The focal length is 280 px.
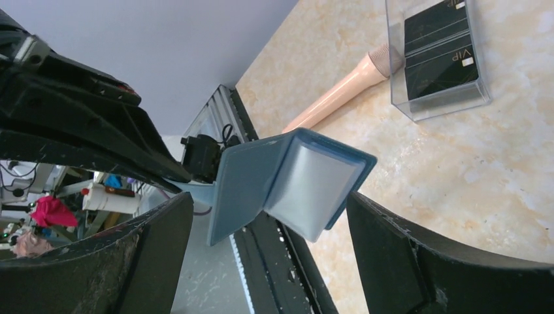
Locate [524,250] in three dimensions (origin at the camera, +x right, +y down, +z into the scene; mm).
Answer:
(245, 90, 276)

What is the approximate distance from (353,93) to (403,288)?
0.401m

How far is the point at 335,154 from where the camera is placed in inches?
8.09

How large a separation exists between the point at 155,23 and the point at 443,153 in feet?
2.131

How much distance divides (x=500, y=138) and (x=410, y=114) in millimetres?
110

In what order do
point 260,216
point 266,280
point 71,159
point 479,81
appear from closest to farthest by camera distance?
point 71,159 → point 479,81 → point 266,280 → point 260,216

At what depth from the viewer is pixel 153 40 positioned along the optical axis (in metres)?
0.672

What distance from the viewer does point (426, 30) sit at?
39.8cm

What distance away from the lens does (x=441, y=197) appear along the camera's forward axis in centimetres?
34.0

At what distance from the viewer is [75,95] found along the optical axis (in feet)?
0.597

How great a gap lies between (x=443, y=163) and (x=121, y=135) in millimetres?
351

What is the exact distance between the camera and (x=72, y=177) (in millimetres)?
2678

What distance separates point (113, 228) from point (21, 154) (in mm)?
124

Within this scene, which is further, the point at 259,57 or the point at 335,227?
the point at 259,57

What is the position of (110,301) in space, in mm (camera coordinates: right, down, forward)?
(-44, 37, 74)

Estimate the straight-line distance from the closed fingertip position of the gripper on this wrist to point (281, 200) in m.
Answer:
0.096

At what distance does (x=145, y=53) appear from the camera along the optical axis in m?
0.686

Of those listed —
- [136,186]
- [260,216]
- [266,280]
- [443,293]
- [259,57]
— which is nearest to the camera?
[443,293]

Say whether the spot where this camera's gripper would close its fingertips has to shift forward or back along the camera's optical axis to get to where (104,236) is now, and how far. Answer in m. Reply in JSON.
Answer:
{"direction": "back", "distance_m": 0.062}

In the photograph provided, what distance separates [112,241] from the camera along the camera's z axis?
8.2 cm

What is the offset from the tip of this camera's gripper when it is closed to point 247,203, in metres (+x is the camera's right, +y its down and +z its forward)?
(-0.021, 0.017, 0.088)

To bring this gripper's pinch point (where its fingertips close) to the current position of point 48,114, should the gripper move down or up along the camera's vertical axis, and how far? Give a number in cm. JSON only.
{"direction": "up", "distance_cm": 4.6}

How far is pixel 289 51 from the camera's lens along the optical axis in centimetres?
63.5

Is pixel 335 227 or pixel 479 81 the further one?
pixel 335 227

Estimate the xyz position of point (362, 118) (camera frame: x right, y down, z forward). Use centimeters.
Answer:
(13.6, -6.5, 45.0)

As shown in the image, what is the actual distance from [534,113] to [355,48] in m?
0.283

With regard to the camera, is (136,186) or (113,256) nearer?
(113,256)
